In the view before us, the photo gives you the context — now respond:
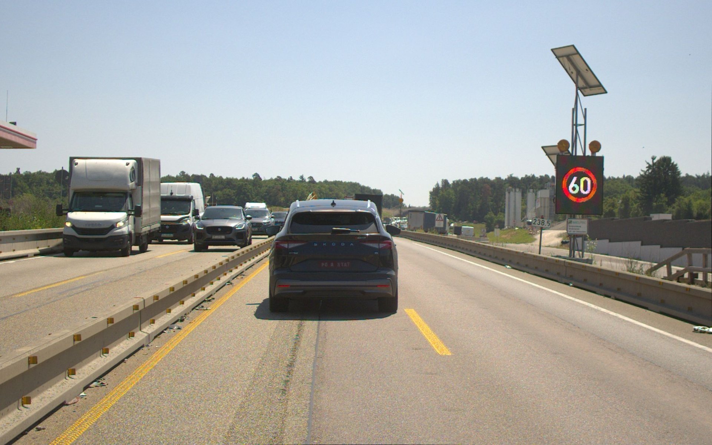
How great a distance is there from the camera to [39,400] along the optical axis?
28.4 feet

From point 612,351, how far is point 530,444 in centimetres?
563

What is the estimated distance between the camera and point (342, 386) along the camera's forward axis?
1062 centimetres

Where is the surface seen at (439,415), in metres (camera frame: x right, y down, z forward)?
(0.62, 1.41, 9.11)

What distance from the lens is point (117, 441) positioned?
26.6ft

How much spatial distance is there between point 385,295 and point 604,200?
791 inches

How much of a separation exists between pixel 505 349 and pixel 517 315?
4.46m

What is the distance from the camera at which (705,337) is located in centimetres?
1560

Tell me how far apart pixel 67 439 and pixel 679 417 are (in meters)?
4.38

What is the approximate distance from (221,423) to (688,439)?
313 cm

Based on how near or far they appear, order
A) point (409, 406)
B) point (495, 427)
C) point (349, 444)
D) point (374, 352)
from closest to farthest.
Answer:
point (349, 444), point (495, 427), point (409, 406), point (374, 352)

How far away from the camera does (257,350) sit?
1313 cm

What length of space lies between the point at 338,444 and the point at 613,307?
12.4 meters

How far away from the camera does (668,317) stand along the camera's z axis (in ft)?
60.8

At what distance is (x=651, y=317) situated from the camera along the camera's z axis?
18.4m

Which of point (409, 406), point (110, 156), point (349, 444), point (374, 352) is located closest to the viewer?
point (349, 444)

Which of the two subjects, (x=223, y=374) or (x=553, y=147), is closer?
(x=223, y=374)

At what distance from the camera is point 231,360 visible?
12356 mm

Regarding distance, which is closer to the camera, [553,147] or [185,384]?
[185,384]

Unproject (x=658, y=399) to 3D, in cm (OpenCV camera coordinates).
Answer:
(241, 143, 1007)

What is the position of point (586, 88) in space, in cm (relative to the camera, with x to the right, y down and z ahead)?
(665, -367, 3630)

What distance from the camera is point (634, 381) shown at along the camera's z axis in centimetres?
1104

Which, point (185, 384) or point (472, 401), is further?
point (185, 384)
